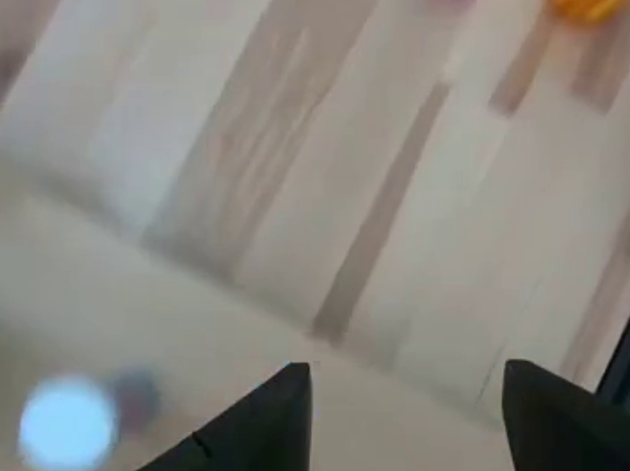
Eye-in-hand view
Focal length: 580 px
Left of the end effector or right of it, where's the white cap @ (70,427)?
Answer: Left.
Need the vertical delta between the gripper's pointing axis and the white cap @ (70,427) in tool coordinates.
Answer: Down by 39 millimetres.
How much distance separates the camera from the white cap @ (70,427)?
Answer: 165 millimetres.
